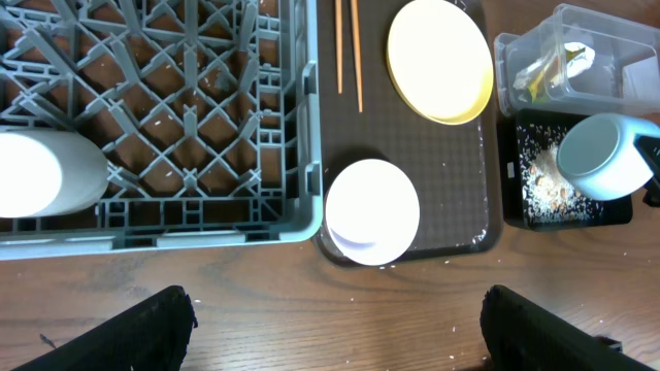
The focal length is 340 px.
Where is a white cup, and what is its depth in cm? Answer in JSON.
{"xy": [54, 164], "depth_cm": 22.7}
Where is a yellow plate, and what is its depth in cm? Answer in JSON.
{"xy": [438, 53], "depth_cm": 48.9}
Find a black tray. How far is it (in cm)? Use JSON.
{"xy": [436, 150], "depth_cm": 47.6}
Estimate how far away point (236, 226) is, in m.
0.35
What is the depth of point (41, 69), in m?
0.30
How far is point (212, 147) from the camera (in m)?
0.36
